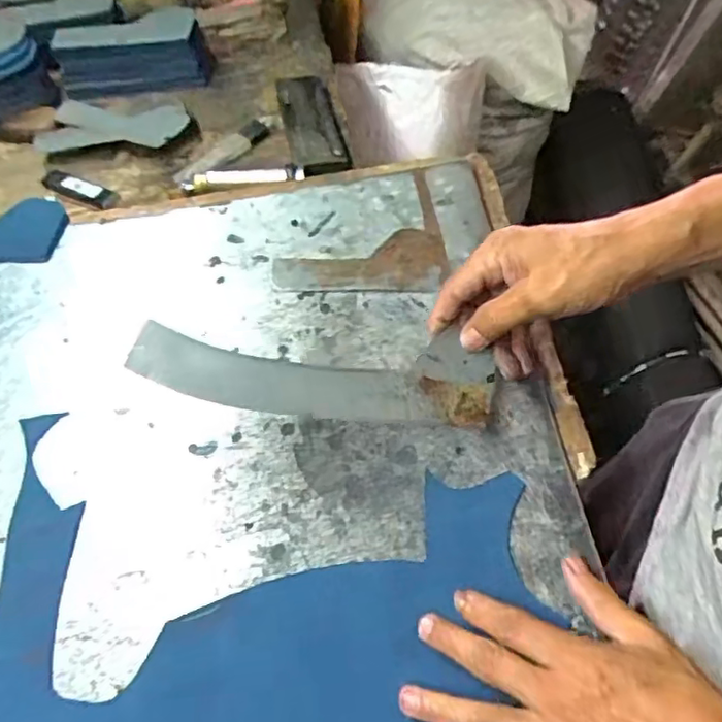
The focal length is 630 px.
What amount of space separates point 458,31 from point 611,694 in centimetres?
105.2

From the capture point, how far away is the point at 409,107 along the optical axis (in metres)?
0.927

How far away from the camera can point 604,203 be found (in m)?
1.811

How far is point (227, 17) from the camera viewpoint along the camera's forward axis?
0.821 m

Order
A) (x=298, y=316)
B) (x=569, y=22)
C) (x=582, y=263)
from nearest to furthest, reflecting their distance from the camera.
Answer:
(x=582, y=263) < (x=298, y=316) < (x=569, y=22)

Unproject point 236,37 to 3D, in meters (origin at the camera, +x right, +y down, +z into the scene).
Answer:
(-0.157, -0.407, 0.798)

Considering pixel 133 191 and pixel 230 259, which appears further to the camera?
pixel 133 191

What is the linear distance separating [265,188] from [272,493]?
29.3 cm

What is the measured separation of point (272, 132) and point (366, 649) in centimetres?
50.2

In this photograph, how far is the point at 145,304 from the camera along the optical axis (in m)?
0.518

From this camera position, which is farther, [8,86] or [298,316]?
[8,86]

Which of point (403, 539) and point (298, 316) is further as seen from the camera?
point (298, 316)

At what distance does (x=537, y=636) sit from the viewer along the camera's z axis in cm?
33.0

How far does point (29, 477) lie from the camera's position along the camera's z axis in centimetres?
44.0

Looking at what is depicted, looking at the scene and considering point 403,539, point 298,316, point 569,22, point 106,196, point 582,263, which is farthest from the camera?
point 569,22

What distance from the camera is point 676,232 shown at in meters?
0.359

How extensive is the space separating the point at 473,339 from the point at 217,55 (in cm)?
54.6

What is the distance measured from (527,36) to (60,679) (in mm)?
1109

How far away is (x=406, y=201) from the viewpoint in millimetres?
551

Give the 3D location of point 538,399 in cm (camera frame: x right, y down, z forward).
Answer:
(12.8, 2.8, 45.5)

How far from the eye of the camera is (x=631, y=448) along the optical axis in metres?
0.581

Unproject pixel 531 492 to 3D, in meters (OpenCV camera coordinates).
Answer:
(0.112, 0.086, 0.417)

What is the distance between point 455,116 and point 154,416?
28.80 inches
